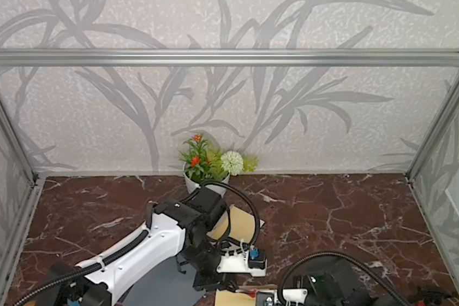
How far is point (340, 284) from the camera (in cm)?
59.6
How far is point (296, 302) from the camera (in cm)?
68.8
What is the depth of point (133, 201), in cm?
116.7
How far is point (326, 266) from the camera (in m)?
0.62
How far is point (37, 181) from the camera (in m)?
1.24
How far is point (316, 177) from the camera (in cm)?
122.4
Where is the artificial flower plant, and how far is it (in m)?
(200, 159), 1.044 m
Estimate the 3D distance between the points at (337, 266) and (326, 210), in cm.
57.0
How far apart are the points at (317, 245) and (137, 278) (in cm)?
63.2
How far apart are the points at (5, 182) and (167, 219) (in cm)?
72.2
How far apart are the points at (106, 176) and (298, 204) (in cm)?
58.0
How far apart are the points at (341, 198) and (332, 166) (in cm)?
13.6
